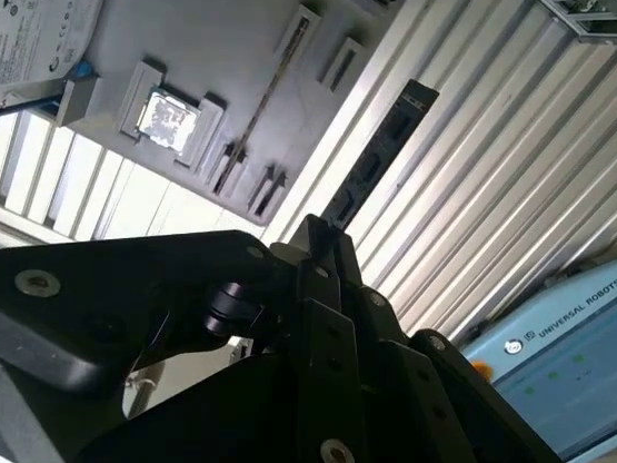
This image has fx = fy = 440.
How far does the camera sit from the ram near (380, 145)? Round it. 14 centimetres
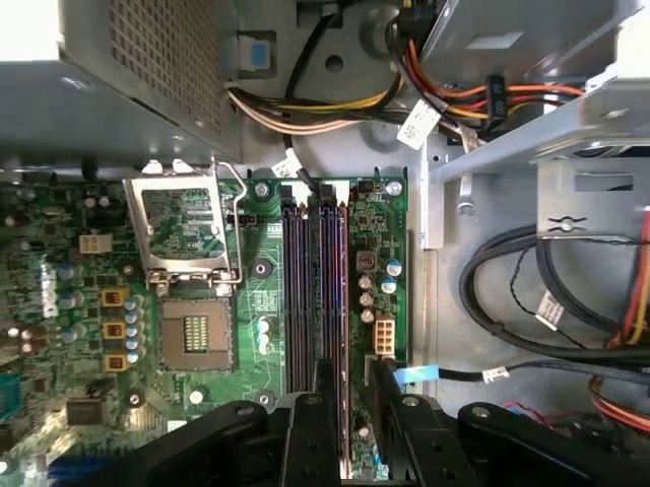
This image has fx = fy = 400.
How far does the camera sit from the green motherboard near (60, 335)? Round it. 23 centimetres
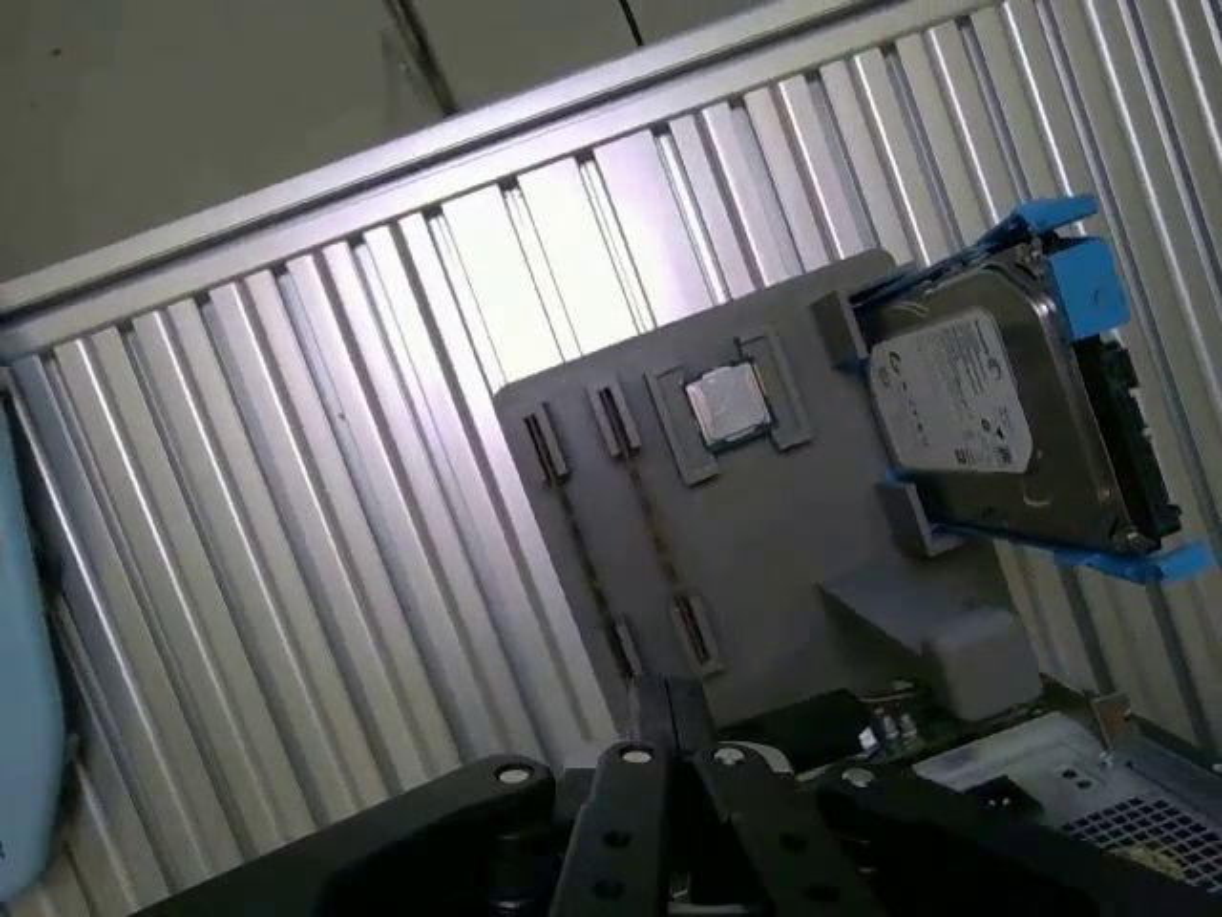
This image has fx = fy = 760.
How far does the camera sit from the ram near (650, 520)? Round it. 36 centimetres
